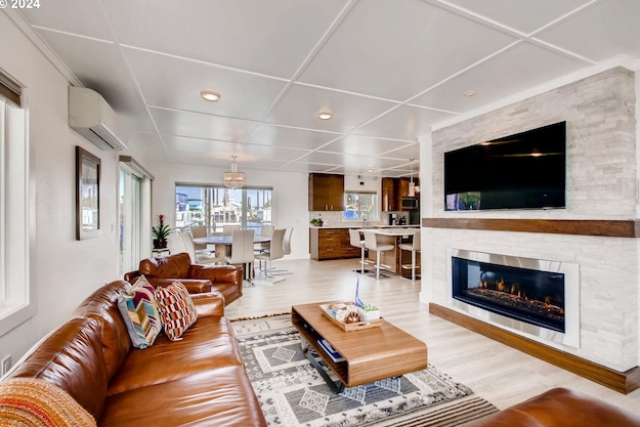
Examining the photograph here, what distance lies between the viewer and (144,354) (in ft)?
5.88

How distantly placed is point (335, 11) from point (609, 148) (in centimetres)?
228

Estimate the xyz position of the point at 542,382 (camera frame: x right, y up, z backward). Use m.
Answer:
(1.70, -1.29, -2.22)

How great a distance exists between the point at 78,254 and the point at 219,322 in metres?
1.49

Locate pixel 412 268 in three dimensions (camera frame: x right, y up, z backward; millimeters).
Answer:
(1808, -1082, -5681)

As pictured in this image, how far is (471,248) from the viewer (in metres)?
3.32

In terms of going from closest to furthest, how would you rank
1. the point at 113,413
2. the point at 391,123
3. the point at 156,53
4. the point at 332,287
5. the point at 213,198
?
the point at 113,413 < the point at 156,53 < the point at 391,123 < the point at 332,287 < the point at 213,198

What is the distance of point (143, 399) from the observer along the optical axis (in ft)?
4.41

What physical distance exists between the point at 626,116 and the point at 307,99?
101 inches

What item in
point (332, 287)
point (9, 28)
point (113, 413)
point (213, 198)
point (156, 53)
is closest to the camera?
point (113, 413)

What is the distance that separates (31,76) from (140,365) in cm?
196

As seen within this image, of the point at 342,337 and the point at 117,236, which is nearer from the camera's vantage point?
the point at 342,337

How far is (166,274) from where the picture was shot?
3336mm

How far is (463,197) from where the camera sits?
11.2 ft

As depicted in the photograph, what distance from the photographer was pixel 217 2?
1578mm

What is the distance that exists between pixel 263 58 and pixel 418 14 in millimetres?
1096

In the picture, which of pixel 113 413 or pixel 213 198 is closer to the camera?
pixel 113 413

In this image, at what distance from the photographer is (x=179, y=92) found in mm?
2750

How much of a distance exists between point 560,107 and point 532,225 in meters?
1.05

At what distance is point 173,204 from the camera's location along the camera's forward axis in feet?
22.8

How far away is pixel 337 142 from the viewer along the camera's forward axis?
4.67 m

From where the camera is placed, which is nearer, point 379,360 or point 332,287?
point 379,360

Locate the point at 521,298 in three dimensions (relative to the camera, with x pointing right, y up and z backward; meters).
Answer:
(2.01, -0.85, -2.88)
